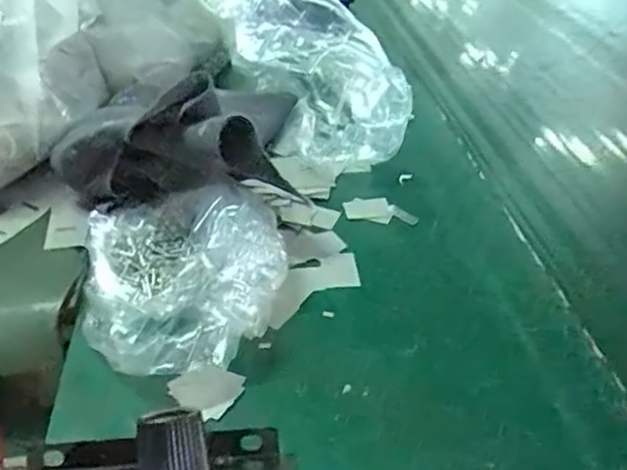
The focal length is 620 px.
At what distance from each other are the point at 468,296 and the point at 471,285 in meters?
0.010

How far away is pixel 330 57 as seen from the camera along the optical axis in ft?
1.789

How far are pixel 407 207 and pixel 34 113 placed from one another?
27.4cm

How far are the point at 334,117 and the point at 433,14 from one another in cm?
95.3

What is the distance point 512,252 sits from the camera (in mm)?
399

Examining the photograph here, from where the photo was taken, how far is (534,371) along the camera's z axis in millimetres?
330

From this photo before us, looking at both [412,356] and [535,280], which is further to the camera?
[535,280]

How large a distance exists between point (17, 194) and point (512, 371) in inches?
13.42

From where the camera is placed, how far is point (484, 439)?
295mm

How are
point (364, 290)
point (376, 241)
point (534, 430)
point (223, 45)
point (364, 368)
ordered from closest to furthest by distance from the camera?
point (534, 430)
point (364, 368)
point (364, 290)
point (376, 241)
point (223, 45)

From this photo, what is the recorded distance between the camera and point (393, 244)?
16.47 inches

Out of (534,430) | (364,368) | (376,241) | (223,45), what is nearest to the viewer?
(534,430)

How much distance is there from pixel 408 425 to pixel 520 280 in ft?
0.432

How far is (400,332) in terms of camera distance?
1.155ft

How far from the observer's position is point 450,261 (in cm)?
39.7

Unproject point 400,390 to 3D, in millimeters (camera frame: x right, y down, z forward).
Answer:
(45, 81, 319)

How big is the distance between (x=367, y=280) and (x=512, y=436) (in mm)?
131

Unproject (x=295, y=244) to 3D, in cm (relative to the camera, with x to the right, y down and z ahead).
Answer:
(-1.2, 0.6, 41.0)

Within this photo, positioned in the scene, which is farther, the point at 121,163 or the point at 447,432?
the point at 121,163

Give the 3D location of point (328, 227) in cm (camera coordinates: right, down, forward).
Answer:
(1.1, -0.5, 43.7)

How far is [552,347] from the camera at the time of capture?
342 mm

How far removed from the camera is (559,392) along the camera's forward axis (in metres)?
0.315
